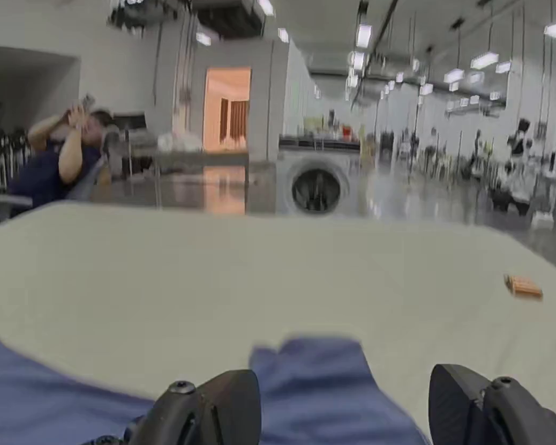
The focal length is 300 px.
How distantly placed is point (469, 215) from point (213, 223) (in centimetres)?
386.6

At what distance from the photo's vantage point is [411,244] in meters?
0.823

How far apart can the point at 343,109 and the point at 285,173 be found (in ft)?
20.570

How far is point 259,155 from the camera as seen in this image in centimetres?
710.8

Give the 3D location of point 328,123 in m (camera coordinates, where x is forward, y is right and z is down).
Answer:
(7.813, 1.273, -2.653)

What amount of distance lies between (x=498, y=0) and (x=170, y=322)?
9.359 metres

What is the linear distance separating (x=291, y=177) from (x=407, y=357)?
1871 millimetres

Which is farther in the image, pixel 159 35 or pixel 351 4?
pixel 351 4

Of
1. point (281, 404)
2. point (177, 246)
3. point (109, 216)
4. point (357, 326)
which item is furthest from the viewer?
point (109, 216)

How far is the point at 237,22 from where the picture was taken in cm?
550.9

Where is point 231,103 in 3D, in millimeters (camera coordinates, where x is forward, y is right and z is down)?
(7053, -1220, -2845)

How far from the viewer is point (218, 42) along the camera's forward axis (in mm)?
6565

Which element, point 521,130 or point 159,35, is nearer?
point 521,130

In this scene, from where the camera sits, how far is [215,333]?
45.1 cm

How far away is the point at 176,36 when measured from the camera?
19.575 ft

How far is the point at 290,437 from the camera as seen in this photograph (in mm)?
266

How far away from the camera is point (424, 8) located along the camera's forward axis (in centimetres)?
665.6

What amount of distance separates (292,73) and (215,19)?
2.371 meters

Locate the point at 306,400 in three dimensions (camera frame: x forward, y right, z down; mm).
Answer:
(311, 24, 203)

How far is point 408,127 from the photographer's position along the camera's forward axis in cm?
727.5

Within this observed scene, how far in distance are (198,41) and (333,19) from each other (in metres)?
3.829

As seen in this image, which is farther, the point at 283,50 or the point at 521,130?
the point at 283,50

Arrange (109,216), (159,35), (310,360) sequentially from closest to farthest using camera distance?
1. (310,360)
2. (109,216)
3. (159,35)
